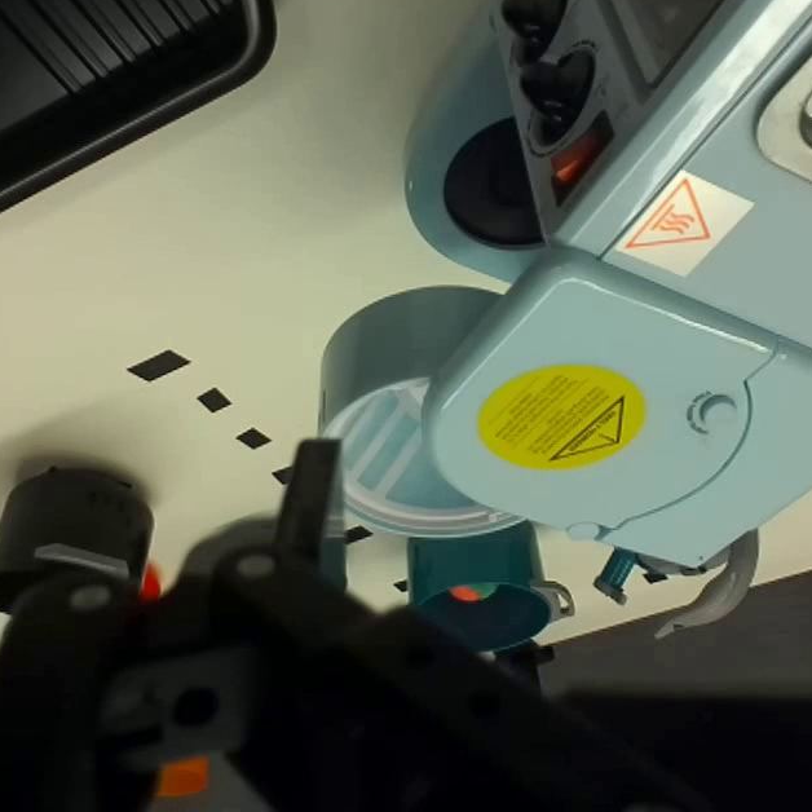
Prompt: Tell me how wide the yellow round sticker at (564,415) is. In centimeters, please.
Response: about 6.3 cm

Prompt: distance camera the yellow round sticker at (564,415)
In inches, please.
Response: about 14.4 in

